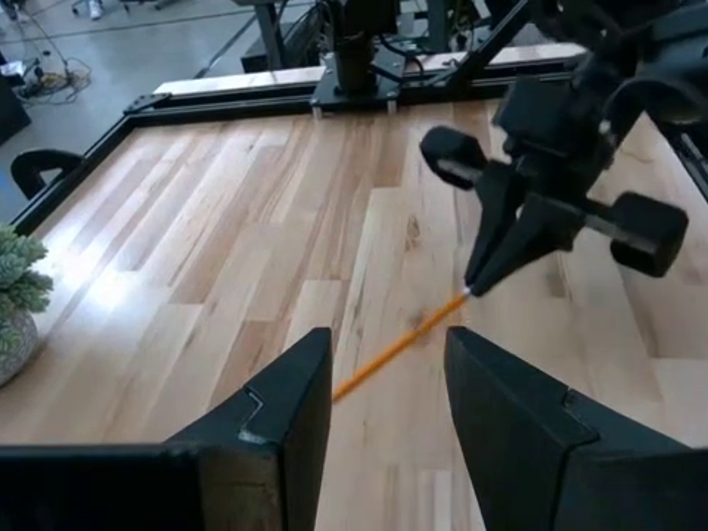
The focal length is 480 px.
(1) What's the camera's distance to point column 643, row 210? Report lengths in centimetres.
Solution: Estimated at 30.1cm.
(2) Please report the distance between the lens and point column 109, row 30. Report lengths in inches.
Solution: Roughly 187.4in from the viewpoint.
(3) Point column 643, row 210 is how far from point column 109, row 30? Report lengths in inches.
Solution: Roughly 223.3in.
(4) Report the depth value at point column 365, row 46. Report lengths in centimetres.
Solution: Close to 64.7cm.
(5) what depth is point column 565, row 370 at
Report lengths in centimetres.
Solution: Approximately 32.8cm.
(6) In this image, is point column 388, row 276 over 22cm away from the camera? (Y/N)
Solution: Y
